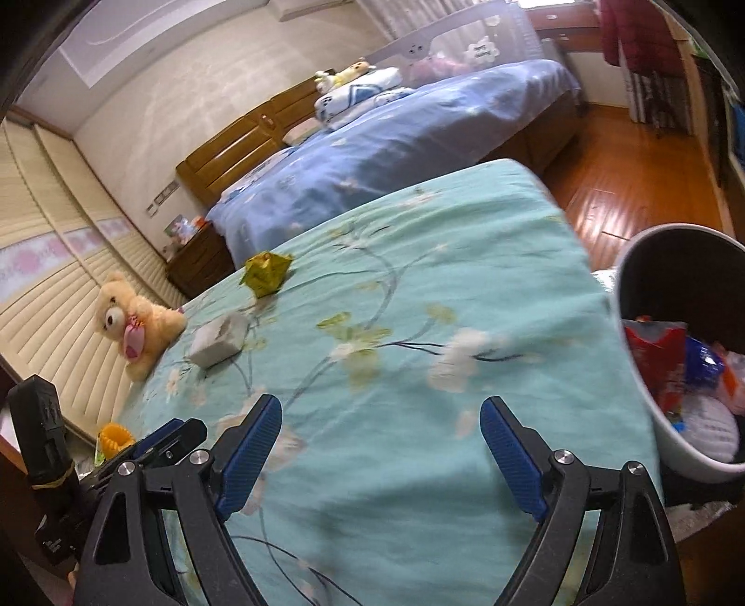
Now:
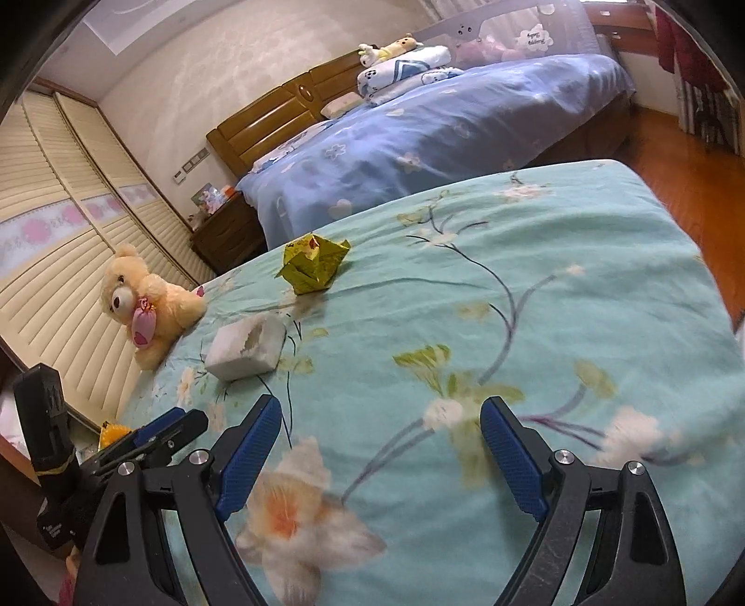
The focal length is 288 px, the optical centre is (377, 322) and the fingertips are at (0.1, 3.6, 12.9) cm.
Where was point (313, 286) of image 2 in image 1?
[268, 289]
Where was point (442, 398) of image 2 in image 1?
[342, 343]
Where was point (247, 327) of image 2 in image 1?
[219, 322]
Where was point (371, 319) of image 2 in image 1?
[305, 304]
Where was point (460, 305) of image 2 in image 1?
[359, 285]
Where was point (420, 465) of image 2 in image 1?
[327, 385]
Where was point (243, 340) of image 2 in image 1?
[217, 331]
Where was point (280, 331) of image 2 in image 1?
[244, 323]
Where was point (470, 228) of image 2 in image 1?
[377, 232]
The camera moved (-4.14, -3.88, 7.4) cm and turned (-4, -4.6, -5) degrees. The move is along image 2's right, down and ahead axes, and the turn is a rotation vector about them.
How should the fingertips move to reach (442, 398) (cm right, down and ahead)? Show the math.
Same point in image 1: (342, 343)
Lens distortion: small
With the camera's turn undone = (342, 343) rotated by (4, 4.6, 5) degrees = (365, 321)
Parallax in x = 365 - 442 = -77 px
Pixels from centre = 365 - 377 = -12 px
Depth = (focal length × move right - pixels from centre × move ahead) / parallax = (288 × (-4.14) - (-12) × 7.4) / (-77) = (-1192.32 - (-88.8)) / (-77) = -1103.52 / (-77) = 14.3 cm
Right of the camera = (x - centre x) × depth / focal length = (442 - 377) × 14.3 / 288 = 3.2 cm
Down from the camera = (y - centre y) × depth / focal length = (398 - 322) × 14.3 / 288 = 3.8 cm
From the fingertips = (right, down, depth) - fingertips = (3.2, 3.8, 14.3) - (0.1, 3.6, 12.9) = (3.1, 0.2, 1.4) cm
Is that point where the fingertips would close? maybe
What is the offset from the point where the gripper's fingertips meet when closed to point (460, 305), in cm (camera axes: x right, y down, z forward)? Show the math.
Same point in image 1: (359, 285)
Lens distortion: small
With the camera's turn undone = (359, 285) rotated by (4, 4.6, 5) degrees = (386, 264)
Parallax in x = 386 - 460 = -74 px
Pixels from centre = 386 - 377 = 9 px
Depth = (focal length × move right - pixels from centre × move ahead) / parallax = (288 × (-4.14) - 9 × 7.4) / (-74) = (-1192.32 - 66.6) / (-74) = -1258.92 / (-74) = 17.0 cm
Right of the camera = (x - centre x) × depth / focal length = (460 - 377) × 17.0 / 288 = 4.9 cm
Down from the camera = (y - centre y) × depth / focal length = (305 - 322) × 17.0 / 288 = -1.0 cm
From the fingertips = (right, down, depth) - fingertips = (4.9, -1.0, 17.0) - (0.1, 3.6, 12.9) = (4.8, -4.6, 4.1) cm
Is that point where the fingertips would close? no
